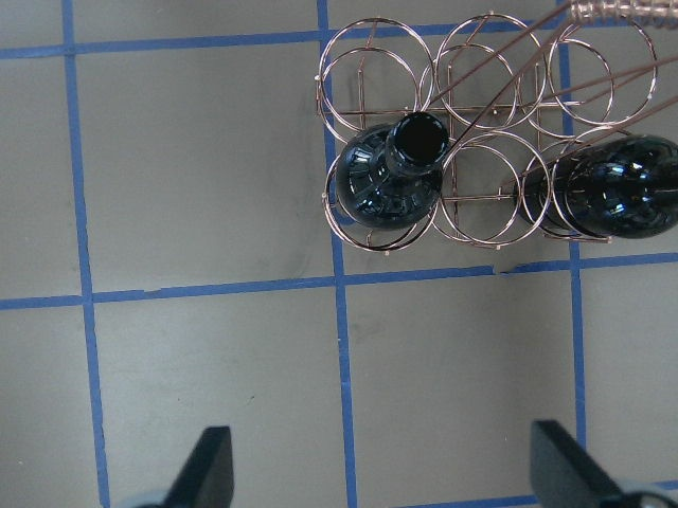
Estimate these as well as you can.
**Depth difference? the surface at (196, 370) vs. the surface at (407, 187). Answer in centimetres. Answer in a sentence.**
My estimate is 17.6 cm.

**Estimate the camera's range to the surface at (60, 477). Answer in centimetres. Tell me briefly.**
Roughly 47.8 cm from the viewpoint.

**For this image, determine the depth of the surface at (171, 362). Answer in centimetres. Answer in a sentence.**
That's 47.8 cm.

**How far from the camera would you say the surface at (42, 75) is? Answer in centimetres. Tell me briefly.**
46.2 cm from the camera.

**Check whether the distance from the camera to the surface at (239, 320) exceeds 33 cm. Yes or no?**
Yes.

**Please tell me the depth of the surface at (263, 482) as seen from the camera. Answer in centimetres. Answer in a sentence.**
That's 48.6 cm.

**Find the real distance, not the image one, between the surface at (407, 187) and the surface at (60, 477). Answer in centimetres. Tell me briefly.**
Close to 44.7 cm.

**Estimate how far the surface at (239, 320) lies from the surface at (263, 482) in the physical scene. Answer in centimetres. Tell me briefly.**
16.4 cm or so.

